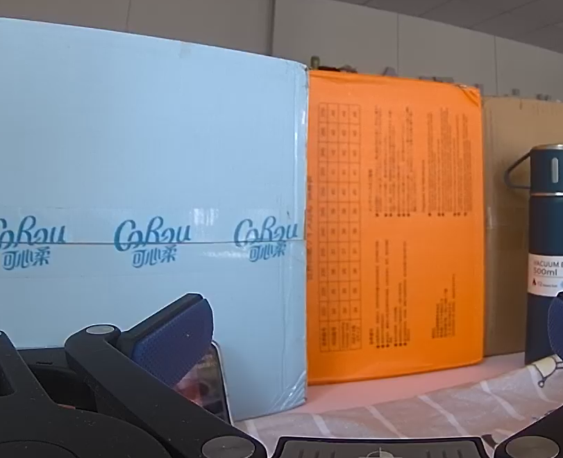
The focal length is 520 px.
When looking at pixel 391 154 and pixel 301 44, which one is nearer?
pixel 391 154

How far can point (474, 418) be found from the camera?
1.010 feet

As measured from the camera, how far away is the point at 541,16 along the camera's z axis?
3965mm

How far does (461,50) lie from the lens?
14.819 ft

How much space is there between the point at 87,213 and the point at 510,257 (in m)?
0.368

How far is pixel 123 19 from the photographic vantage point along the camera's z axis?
12.307 feet

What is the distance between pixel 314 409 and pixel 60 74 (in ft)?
0.934

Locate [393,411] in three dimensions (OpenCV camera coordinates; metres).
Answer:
(0.075, 0.130, 0.346)

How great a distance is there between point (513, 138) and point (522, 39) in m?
5.020

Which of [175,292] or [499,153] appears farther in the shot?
[499,153]

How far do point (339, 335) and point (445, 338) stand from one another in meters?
0.099

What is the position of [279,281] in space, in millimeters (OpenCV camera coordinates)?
(-2, 36, 360)

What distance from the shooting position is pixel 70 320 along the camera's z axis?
0.293 metres

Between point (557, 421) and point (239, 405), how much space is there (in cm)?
30.6

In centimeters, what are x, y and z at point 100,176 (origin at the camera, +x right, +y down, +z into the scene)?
(-11.0, -2.9, 29.8)

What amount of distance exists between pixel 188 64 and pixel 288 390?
23.5 cm

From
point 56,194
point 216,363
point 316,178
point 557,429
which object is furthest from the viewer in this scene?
point 316,178

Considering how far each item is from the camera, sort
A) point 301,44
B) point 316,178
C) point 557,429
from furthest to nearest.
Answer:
point 301,44
point 316,178
point 557,429

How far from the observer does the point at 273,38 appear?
4.052m

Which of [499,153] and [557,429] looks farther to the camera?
[499,153]

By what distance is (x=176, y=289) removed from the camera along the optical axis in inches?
12.74

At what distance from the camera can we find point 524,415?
1.003 ft

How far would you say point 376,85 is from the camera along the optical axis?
0.430 meters
